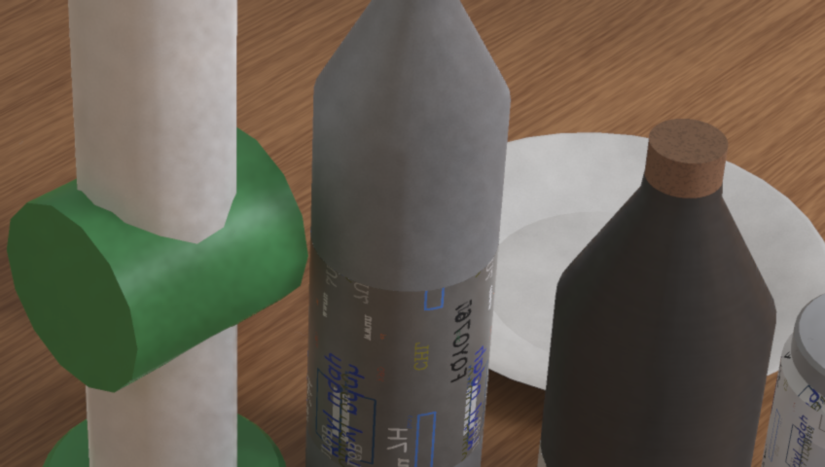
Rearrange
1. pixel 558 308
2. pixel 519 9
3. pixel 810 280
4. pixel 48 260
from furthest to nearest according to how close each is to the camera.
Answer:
pixel 519 9 → pixel 810 280 → pixel 48 260 → pixel 558 308

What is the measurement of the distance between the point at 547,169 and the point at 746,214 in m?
0.12

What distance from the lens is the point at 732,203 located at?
135.6cm

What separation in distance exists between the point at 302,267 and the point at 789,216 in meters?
0.39

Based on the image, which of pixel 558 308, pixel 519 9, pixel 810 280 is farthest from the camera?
pixel 519 9

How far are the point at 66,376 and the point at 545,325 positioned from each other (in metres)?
0.26

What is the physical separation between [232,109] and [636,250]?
198 millimetres

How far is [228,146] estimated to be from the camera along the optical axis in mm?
993

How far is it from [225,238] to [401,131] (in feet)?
0.29

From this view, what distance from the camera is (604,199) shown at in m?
1.37

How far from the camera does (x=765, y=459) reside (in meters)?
1.12

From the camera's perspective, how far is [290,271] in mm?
1045

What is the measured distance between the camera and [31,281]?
1.03 meters

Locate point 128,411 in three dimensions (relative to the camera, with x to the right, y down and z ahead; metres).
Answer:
(-0.128, 0.080, 1.057)

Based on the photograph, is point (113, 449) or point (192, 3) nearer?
point (192, 3)

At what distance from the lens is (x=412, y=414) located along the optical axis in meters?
1.10

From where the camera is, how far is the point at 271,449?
1141mm

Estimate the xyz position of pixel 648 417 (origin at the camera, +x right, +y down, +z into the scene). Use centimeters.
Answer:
(9.2, 7.2, 90.6)

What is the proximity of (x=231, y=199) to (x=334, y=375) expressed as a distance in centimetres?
12.3

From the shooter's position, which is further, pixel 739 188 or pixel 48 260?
pixel 739 188

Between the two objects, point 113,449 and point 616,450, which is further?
point 113,449

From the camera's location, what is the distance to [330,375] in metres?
1.10

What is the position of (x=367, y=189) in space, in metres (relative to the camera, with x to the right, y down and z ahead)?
(-0.020, -0.019, 1.022)
